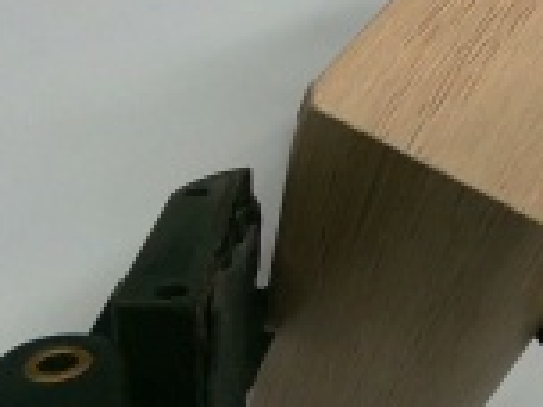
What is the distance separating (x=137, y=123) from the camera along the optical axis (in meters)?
0.229

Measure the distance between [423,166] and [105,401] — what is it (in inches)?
1.36

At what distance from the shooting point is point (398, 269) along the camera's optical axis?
0.078 metres

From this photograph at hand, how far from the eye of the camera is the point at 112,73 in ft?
0.791

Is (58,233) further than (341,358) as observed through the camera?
Yes

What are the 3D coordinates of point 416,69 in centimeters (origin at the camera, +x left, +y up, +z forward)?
(-1.5, 1.4, 7.8)

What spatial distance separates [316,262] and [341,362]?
15 mm

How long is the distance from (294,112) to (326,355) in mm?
153

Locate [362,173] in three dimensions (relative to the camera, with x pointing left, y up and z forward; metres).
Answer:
(-0.009, 0.003, 0.074)

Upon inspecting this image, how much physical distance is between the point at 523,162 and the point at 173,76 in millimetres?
183

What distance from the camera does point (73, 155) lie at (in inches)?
8.64

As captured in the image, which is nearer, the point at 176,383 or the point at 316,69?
the point at 176,383

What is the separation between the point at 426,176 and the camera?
7.0cm

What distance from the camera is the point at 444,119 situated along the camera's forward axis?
7.3cm

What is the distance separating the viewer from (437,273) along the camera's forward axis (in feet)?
0.247

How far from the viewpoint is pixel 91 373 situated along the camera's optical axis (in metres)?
0.069

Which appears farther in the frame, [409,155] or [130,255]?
[130,255]
